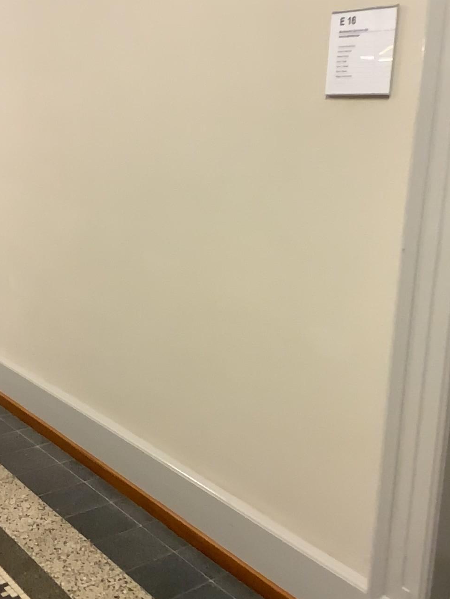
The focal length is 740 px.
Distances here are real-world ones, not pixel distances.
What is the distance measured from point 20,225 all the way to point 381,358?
82.4 inches

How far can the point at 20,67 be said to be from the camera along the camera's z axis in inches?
130

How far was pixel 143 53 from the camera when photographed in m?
2.59

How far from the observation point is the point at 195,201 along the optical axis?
2.46 metres

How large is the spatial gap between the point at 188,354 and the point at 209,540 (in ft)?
2.05

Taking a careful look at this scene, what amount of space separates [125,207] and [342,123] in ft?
3.56

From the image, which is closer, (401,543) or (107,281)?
(401,543)

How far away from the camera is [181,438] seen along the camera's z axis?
2698 mm

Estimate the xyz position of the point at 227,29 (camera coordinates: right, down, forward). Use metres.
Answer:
(0.01, -0.83, 2.24)

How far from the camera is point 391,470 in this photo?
1933 millimetres

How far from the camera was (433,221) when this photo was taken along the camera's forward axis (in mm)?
1725

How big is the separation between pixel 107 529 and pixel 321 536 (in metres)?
0.83

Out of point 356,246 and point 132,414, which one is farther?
point 132,414

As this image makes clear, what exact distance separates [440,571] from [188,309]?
1.14 metres

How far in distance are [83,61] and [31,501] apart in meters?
1.69

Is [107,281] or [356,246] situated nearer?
[356,246]

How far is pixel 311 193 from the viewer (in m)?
2.06

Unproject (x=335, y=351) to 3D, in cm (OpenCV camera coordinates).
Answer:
(31, 14, 206)

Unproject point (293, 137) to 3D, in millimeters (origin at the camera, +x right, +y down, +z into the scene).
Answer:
(194, -458, 2086)

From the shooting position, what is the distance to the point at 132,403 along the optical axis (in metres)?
2.92

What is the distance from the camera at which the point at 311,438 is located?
85.6 inches
